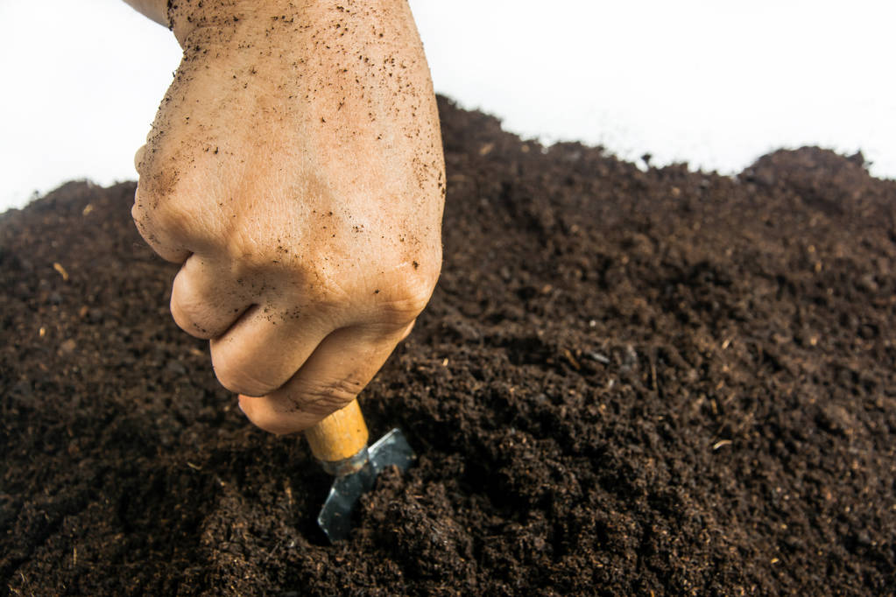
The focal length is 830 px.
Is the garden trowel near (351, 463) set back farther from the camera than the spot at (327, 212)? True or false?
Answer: True
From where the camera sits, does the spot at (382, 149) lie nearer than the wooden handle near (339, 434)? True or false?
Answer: True
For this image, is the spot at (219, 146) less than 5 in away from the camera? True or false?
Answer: False
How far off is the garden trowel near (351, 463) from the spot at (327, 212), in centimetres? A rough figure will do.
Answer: I'd say 11 cm.
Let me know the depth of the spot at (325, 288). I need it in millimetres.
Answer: 193 mm, roughly.
